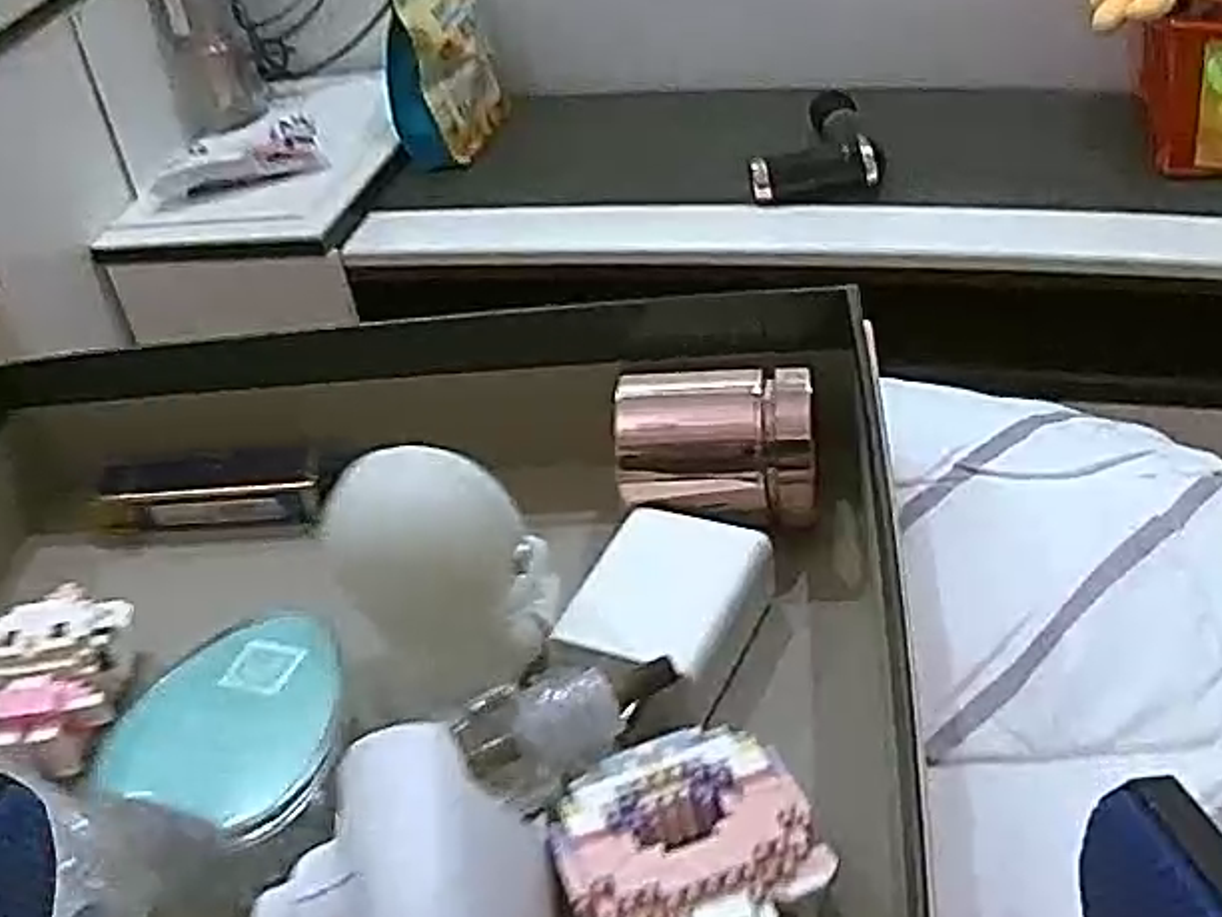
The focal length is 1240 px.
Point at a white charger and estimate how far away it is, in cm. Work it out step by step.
Pixel: (663, 586)
Endpoints: (596, 564), (741, 655)
Apparent size = sqrt((741 - 596)**2 + (655 - 564)**2) = 171 px
True size ~ 4.1 cm
Depth = focal length * true size / apparent size = 1240 * 4.1 / 171 = 29.7 cm
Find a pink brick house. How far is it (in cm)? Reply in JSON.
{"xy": [695, 846], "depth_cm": 22.8}
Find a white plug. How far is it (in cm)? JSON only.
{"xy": [416, 906], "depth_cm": 20.5}
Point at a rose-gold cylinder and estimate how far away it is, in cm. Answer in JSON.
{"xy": [711, 440], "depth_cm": 31.0}
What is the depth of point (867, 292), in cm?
105.2
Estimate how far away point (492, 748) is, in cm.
25.8
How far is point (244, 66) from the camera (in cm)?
137.9
